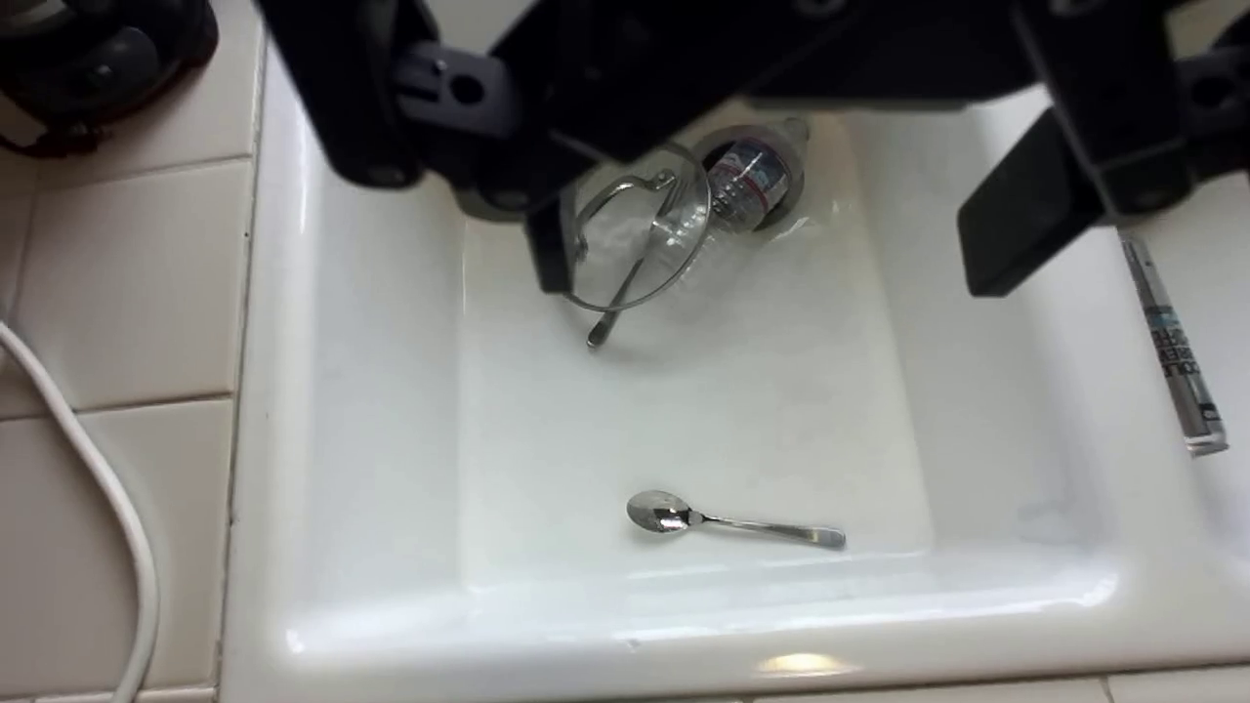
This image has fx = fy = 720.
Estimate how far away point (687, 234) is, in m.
0.350
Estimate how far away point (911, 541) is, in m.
0.297
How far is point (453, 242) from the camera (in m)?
0.370
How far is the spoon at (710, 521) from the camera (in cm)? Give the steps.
Actual span ≈ 9.4 cm
Opposite edges: (627, 505), (843, 548)
Span in the image = sqrt((843 - 627)^2 + (548 - 505)^2) = 220 px
Distance from the camera = focal length * actual span / span in the image = 720 * 9.4 / 220 = 30.8 cm
